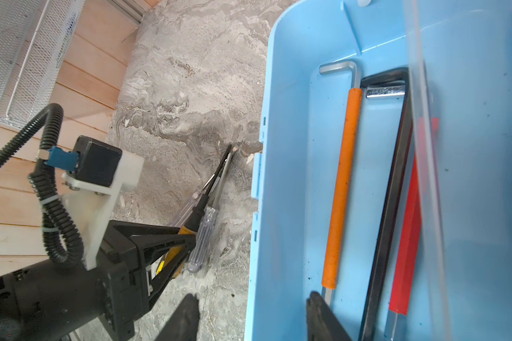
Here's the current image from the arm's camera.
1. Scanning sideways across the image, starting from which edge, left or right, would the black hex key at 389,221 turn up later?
Left.
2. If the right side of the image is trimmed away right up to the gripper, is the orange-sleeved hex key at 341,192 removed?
Yes.
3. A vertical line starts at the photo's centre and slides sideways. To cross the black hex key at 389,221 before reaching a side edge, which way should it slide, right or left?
Right.
